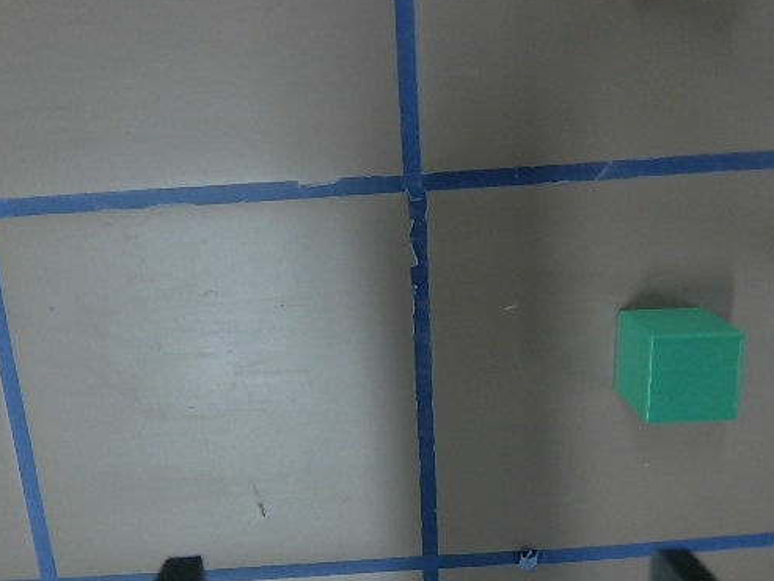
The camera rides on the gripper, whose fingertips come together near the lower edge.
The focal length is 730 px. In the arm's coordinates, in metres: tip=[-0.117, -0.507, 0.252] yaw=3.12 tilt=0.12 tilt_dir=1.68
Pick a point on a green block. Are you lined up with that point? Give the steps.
Green block: pixel (675, 365)
Where the gripper would land: (382, 304)
Gap right in the picture ≈ 0.149 m
Gap up in the picture ≈ -0.024 m
Picture right, in the arm's axes = (cos(yaw), sin(yaw)) = (cos(3.12), sin(3.12)) = (-1.000, 0.022)
Picture up, in the arm's axes = (-sin(yaw), cos(yaw)) = (-0.022, -1.000)
Move = gap right × picture right + gap up × picture up = 0.149 × (-1.000, 0.022) + (-0.024) × (-0.022, -1.000) = (-0.148, 0.027) m
Goal = tip + move = (-0.117, -0.507) + (-0.148, 0.027) = (-0.265, -0.480) m
Distance to move = √((-0.148)² + 0.027²) = 0.150 m
Lined up (within 0.02 m)? 0.150 ≥ 0.02, so no
